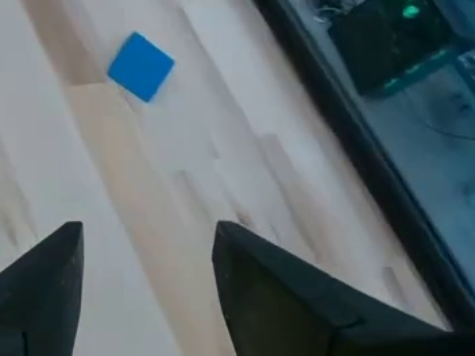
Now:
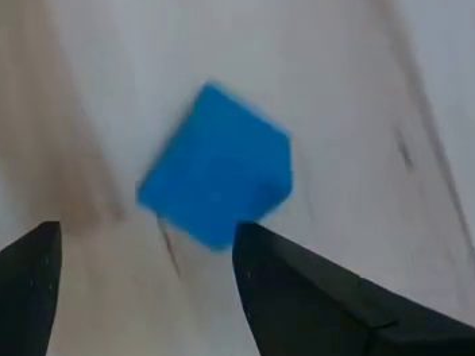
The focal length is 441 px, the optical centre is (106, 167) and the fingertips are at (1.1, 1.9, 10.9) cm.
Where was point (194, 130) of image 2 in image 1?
[131, 49]
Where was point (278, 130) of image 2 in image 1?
[169, 57]
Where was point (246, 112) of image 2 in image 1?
[154, 47]
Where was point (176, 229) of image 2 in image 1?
[127, 91]
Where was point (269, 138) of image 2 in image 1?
[164, 59]
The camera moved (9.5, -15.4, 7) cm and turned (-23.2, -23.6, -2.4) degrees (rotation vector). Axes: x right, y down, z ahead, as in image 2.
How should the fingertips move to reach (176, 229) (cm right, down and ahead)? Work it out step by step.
Match in image 1: (127, 91)
Lens distortion: small
With the camera's turn undone = (127, 91) rotated by (23.2, 23.6, 2.4) degrees = (360, -142)
Parallax in y = -142 - 229 = -371 px
Pixels from centre = -142 - 167 = -309 px
Depth = (focal length * move down - pixels from centre * move ahead) / parallax = (441 * (-15.4) - (-309) * 7) / (-371) = (-6791.4 - (-2163)) / (-371) = -4628.4 / (-371) = 12.5 cm
Right of the camera = (x - centre x) * depth / focal length = (176 - 106) * 12.5 / 441 = 2.0 cm
Down from the camera = (y - centre y) * depth / focal length = (229 - 167) * 12.5 / 441 = 1.8 cm
From the fingertips = (right, down, depth) - fingertips = (2.0, 1.8, 12.5) - (1.1, 1.9, 10.9) = (0.9, -0.1, 1.6) cm
If I closed now, would that point be between the fingertips? no
